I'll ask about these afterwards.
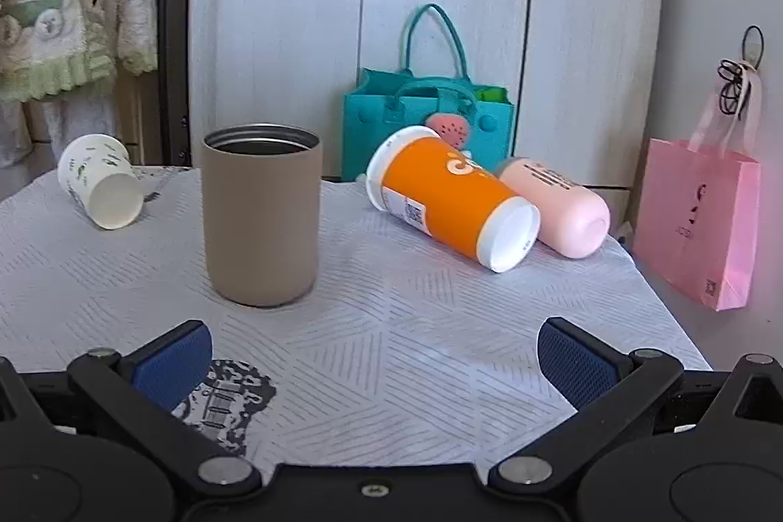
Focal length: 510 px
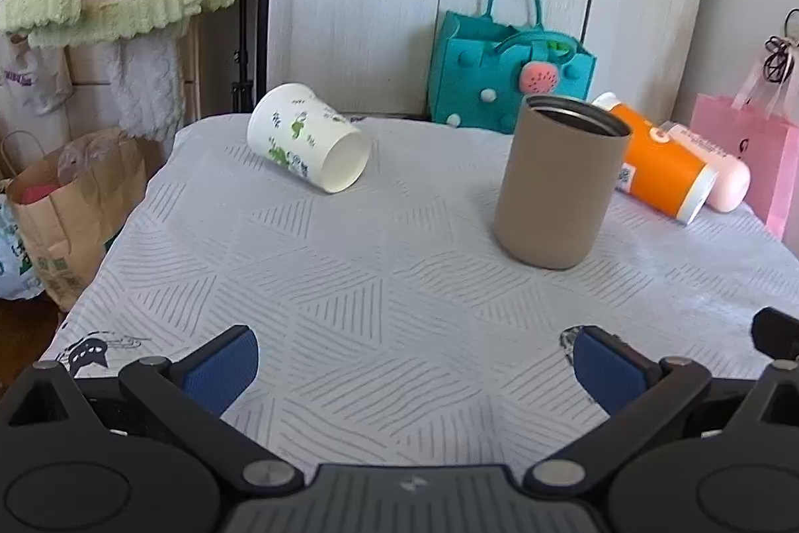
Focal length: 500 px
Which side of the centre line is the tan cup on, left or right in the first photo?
left
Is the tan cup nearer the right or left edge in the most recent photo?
right
